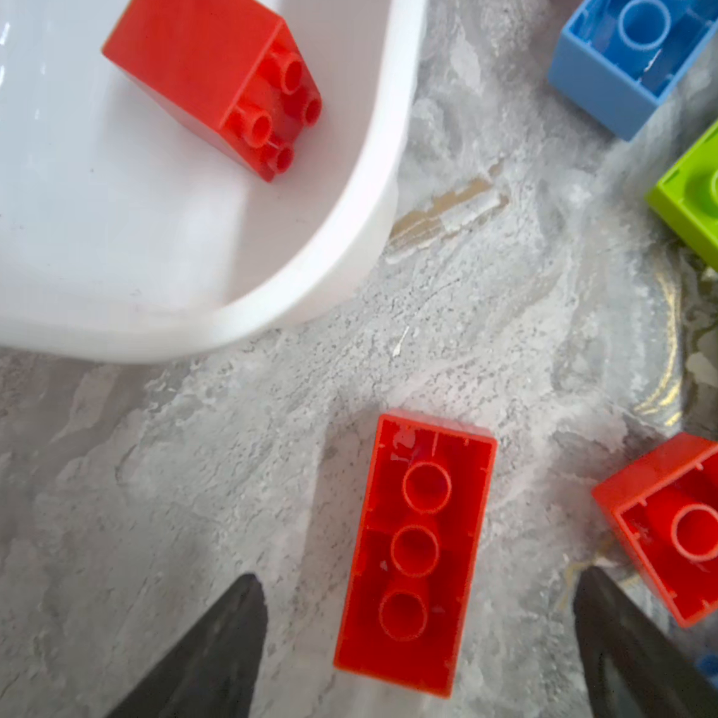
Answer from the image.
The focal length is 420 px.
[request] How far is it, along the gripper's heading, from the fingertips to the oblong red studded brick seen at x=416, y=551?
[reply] Roughly 2.0 cm
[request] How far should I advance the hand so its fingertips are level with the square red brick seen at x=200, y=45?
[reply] Roughly 6.8 cm
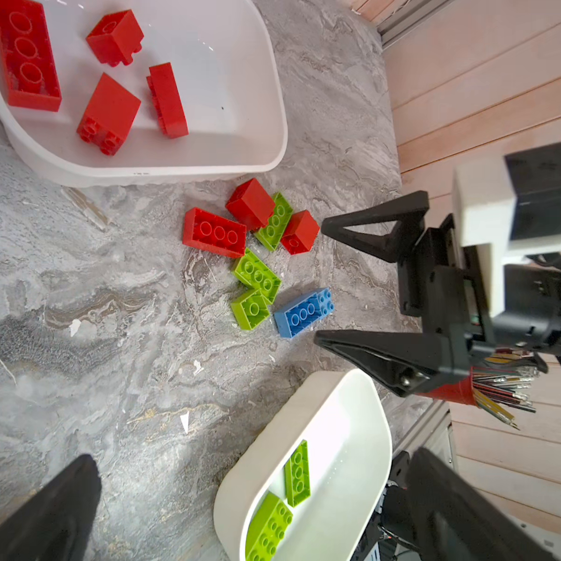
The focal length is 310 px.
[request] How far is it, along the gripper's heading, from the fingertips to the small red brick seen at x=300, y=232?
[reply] Roughly 30.9 cm
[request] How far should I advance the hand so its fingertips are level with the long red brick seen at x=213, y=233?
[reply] Roughly 24.3 cm
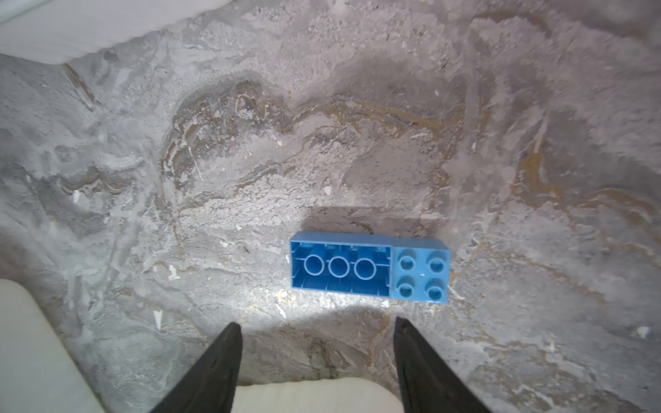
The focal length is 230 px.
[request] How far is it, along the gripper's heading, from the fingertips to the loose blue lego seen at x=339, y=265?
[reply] Roughly 5.4 cm
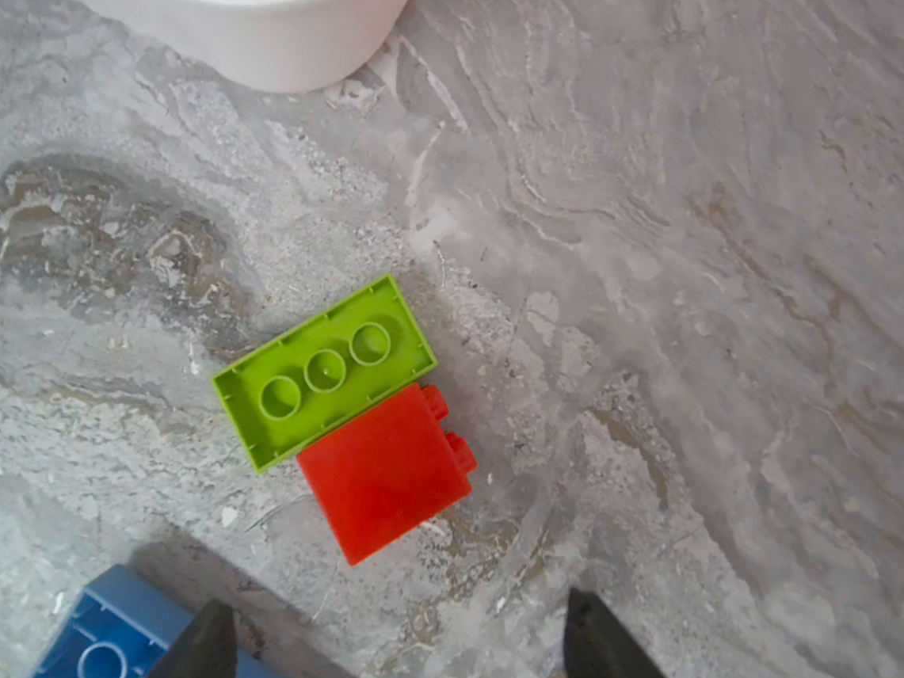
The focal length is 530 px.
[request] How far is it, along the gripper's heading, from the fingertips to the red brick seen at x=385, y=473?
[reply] Roughly 5.2 cm
